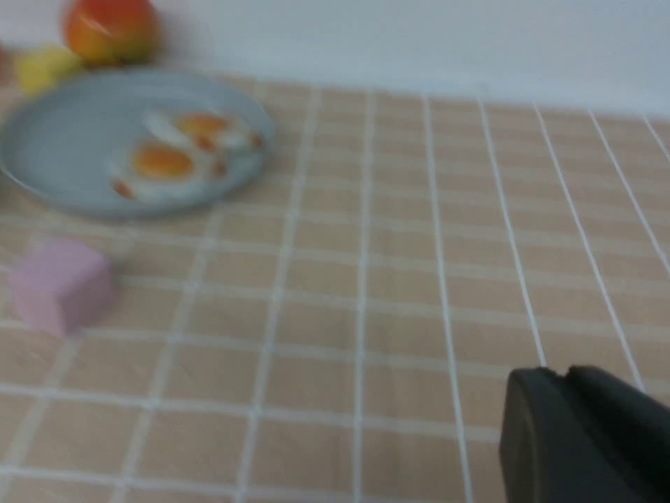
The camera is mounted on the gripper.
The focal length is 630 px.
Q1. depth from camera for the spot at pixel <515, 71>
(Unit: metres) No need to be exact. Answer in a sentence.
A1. The camera sees the spot at pixel <515, 71> at a depth of 0.57 metres.

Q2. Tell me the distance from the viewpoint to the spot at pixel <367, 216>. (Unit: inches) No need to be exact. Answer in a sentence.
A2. The spot at pixel <367, 216> has a depth from the camera of 16 inches.

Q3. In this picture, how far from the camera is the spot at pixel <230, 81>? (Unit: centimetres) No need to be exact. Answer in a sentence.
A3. Looking through the camera, the spot at pixel <230, 81> is about 55 centimetres away.

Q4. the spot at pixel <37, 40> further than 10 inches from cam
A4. Yes.

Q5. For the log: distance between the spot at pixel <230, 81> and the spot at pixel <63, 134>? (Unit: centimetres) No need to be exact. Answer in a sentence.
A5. The distance separating the spot at pixel <230, 81> and the spot at pixel <63, 134> is roughly 16 centimetres.

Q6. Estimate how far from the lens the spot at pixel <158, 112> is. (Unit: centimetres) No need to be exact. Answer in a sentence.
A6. The spot at pixel <158, 112> lies at roughly 48 centimetres from the camera.

